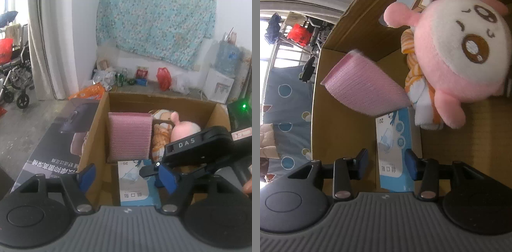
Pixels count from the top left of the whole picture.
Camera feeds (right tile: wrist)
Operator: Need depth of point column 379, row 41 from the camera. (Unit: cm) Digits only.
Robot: 20
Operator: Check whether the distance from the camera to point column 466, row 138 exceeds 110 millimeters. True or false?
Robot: True.
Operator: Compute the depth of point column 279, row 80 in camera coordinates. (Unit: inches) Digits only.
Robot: 66
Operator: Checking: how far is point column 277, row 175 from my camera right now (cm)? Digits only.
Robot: 189
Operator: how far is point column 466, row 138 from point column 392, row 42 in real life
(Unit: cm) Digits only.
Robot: 17
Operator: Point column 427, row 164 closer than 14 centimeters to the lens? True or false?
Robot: True.
